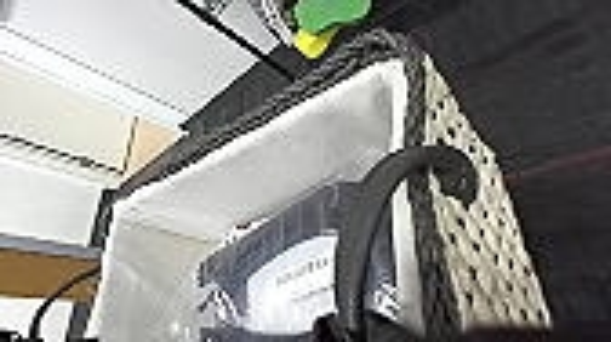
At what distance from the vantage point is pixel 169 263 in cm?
35.1
